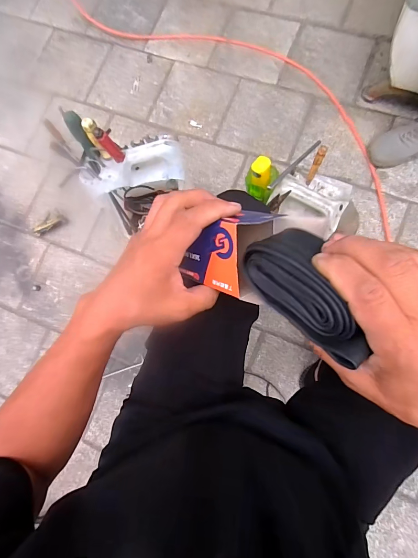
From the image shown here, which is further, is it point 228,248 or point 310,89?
point 310,89

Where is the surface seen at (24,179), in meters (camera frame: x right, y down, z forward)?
(-0.619, -0.334, 1.081)

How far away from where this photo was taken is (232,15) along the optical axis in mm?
1090

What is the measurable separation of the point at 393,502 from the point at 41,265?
1.211 metres

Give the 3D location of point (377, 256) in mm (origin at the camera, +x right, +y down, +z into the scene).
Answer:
(113, -15, 213)

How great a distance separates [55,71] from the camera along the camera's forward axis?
1134 millimetres

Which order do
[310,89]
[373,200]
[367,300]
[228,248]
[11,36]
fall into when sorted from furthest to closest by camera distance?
1. [11,36]
2. [310,89]
3. [373,200]
4. [228,248]
5. [367,300]

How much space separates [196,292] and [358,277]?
0.174 metres

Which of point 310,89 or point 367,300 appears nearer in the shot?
point 367,300

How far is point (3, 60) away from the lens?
117.5cm

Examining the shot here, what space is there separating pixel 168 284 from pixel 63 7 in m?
1.435

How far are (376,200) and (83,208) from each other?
896 millimetres

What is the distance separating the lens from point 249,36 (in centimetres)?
107.9

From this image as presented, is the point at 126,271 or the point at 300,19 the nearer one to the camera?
the point at 126,271

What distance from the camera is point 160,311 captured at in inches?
12.63

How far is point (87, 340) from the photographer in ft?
1.046

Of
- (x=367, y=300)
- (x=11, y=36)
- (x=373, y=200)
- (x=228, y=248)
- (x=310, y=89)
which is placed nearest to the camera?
(x=367, y=300)

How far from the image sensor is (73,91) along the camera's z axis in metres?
1.127

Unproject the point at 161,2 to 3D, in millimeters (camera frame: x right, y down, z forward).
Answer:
(-169, -973, 1141)

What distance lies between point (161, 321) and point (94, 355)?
7.7 centimetres

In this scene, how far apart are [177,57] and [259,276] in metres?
1.114

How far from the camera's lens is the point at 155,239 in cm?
30.7

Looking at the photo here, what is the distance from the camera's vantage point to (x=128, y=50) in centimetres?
113.8
